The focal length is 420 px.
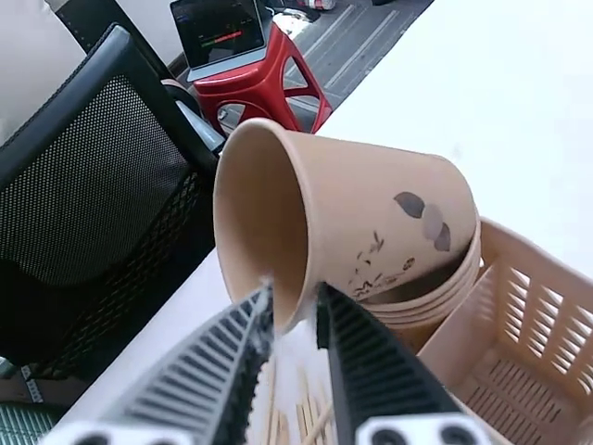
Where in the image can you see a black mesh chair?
[92,184]

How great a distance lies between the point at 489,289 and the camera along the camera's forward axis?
224 millimetres

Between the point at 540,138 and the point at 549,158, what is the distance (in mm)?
21

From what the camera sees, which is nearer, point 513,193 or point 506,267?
point 506,267

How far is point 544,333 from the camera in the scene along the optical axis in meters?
0.235

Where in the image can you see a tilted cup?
(371, 222)

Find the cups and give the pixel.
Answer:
(435, 298)

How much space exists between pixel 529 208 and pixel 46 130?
17.36 inches

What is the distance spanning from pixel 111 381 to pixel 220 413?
1.192 ft

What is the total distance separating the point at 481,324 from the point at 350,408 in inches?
7.74

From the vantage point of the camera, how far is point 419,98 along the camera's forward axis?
1.353ft

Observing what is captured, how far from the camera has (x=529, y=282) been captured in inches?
8.18

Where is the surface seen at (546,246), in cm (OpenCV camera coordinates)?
(19.4, 2.1, 31.8)

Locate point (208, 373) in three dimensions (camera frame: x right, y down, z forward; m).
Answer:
(-0.017, 0.033, 0.090)

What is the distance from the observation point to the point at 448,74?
1.357 feet

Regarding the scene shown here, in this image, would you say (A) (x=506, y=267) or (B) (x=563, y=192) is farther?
(B) (x=563, y=192)

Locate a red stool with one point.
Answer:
(269, 79)

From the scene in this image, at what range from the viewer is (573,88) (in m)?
0.361

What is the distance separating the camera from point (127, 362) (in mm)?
396

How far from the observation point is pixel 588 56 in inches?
14.57
